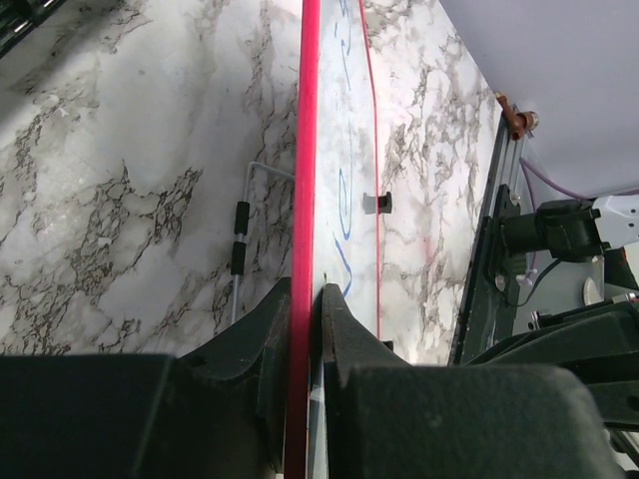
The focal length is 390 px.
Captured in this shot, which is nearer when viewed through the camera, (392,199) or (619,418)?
(619,418)

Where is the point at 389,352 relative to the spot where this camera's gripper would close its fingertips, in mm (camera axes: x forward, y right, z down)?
(-68, 20, 4)

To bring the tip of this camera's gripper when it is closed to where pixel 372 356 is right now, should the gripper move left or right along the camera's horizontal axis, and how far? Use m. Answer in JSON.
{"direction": "right", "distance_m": 0.017}

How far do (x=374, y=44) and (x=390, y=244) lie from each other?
26.2 centimetres

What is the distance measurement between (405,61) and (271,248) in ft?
1.213

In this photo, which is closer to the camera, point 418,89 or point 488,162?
point 418,89

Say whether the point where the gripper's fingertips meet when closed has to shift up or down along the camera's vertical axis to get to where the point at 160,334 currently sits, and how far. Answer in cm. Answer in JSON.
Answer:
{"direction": "down", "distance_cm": 4.3}

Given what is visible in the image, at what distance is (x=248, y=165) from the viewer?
13.28 inches

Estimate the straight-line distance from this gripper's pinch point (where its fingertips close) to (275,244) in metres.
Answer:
0.198

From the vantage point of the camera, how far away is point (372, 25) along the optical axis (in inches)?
19.89

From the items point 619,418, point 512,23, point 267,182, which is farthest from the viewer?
point 512,23

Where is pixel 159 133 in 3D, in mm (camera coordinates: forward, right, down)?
(289, -121, -82)

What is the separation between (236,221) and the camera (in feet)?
1.043

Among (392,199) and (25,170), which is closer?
(25,170)

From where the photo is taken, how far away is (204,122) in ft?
1.035

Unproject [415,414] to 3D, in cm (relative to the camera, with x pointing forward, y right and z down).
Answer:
(3.2, 0.8, 1.4)

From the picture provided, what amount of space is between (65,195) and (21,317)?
3.01 inches

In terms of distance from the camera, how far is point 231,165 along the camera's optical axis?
12.82 inches

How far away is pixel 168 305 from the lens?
0.273 metres

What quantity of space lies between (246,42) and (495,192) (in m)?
0.499

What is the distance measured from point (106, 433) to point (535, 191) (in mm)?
906

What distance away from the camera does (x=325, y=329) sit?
98mm

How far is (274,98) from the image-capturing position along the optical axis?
0.369 metres

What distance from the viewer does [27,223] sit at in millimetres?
226

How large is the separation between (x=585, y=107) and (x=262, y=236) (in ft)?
2.383

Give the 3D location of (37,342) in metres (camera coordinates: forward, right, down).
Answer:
(0.220, -0.162, 0.056)

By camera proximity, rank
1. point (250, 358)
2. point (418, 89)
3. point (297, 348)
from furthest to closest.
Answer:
point (418, 89) > point (297, 348) > point (250, 358)
